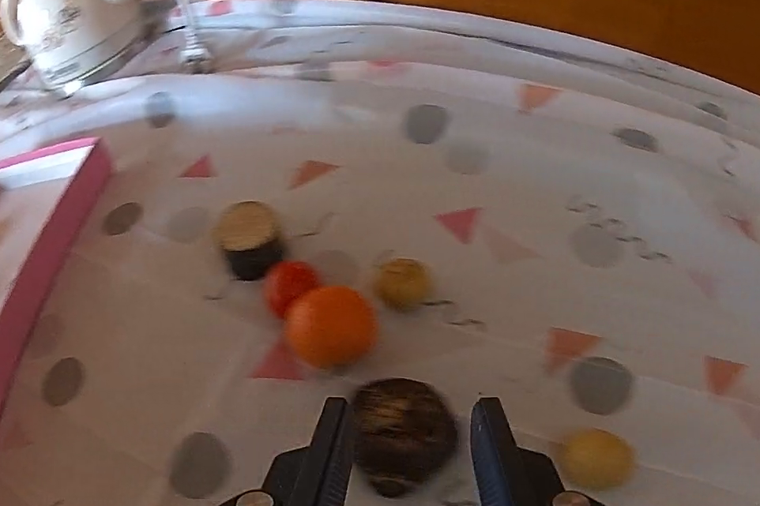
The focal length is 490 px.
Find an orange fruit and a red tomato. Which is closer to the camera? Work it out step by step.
Orange fruit: pixel (332, 324), depth ≈ 20.4 cm
Red tomato: pixel (287, 281), depth ≈ 23.1 cm
Comparison: 20.4 < 23.1
Closer to the camera: orange fruit
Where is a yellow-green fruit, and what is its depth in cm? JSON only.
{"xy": [600, 459], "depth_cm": 17.4}
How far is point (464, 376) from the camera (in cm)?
22.0
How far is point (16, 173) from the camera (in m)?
0.318
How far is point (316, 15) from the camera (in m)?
0.414
